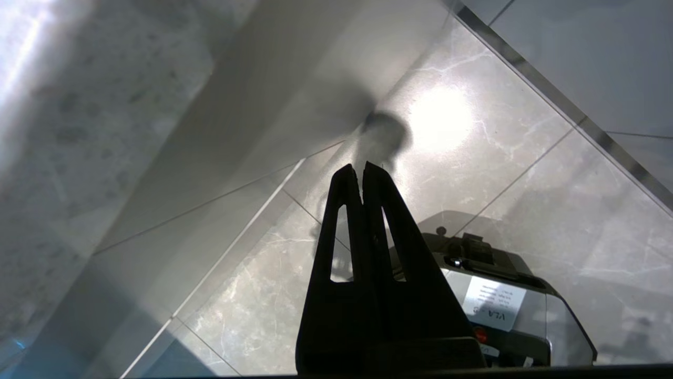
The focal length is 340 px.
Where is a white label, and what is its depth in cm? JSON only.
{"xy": [494, 299], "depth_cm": 66.3}
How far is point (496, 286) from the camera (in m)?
0.66
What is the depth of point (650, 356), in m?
0.89
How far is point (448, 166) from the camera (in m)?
0.86
